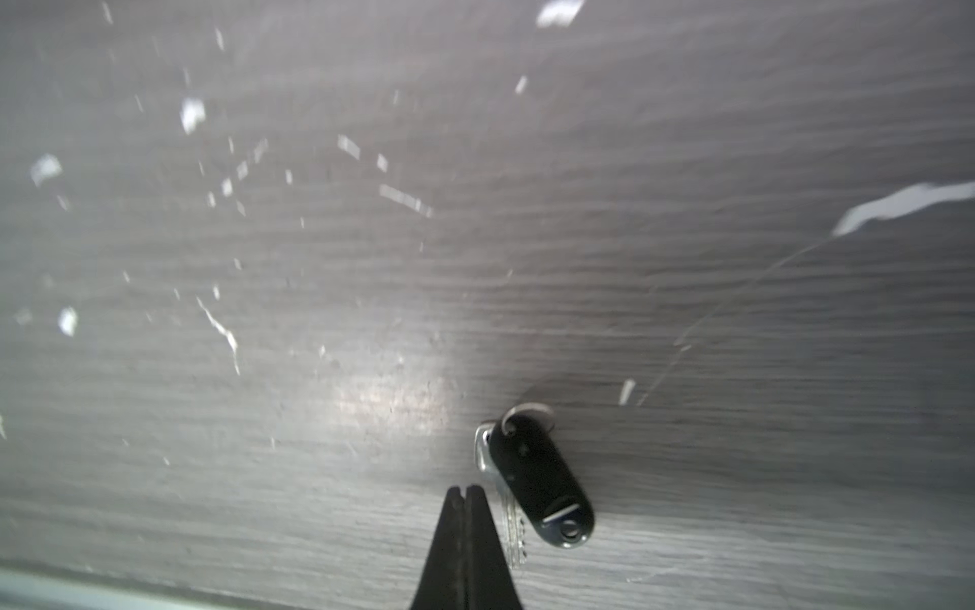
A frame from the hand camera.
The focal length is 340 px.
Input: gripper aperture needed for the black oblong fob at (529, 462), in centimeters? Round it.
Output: 2
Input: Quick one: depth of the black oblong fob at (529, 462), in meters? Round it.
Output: 0.12
